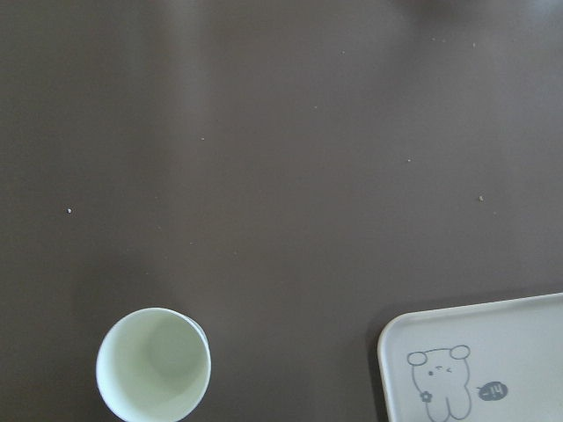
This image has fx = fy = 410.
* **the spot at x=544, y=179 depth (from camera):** 0.417 meters
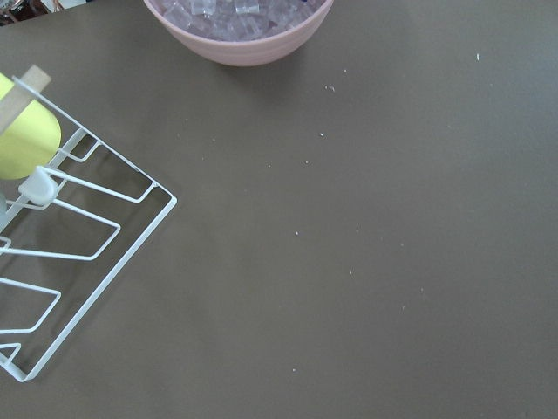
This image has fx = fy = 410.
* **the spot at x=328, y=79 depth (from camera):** 0.443 meters
